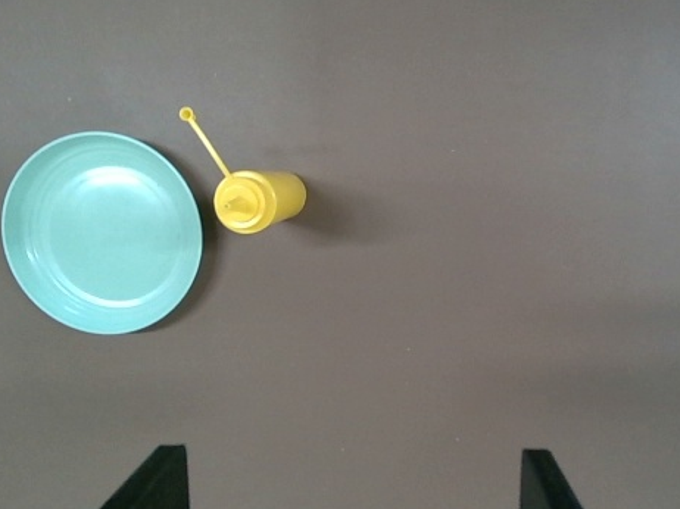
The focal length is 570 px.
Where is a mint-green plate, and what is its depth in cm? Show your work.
Position in the image: (100, 221)
Opposite edges: (101, 133), (101, 333)
Apparent size = 333 - 133 = 200 px
True size ≈ 19.8 cm
Distance from the camera = focal length * true size / apparent size = 570 * 19.8 / 200 = 56.4 cm
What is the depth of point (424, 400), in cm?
59.0
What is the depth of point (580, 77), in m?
0.546
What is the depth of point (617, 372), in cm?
58.1
